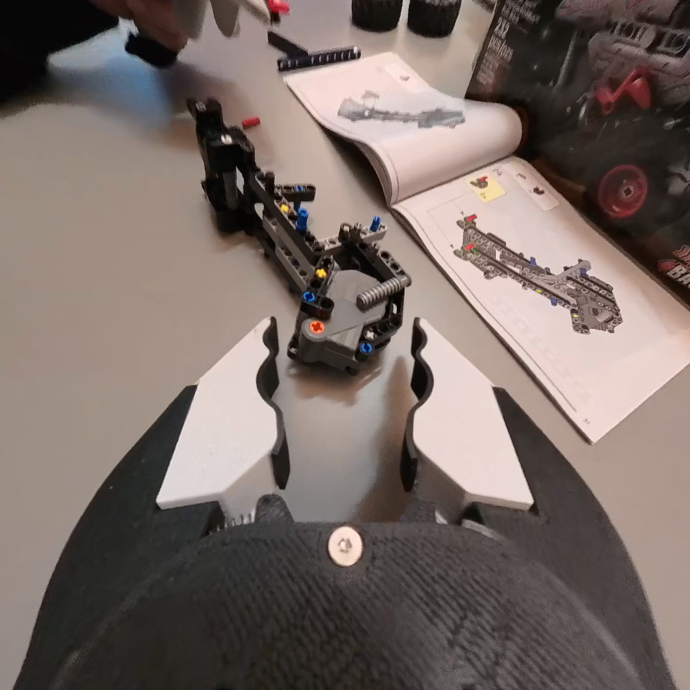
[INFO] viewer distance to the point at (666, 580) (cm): 13
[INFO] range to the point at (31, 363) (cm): 16
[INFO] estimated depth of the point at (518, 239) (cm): 21
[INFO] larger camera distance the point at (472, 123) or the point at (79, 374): point at (472, 123)
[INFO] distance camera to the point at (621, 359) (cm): 18
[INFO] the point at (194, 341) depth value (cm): 17
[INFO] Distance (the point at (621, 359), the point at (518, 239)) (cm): 10
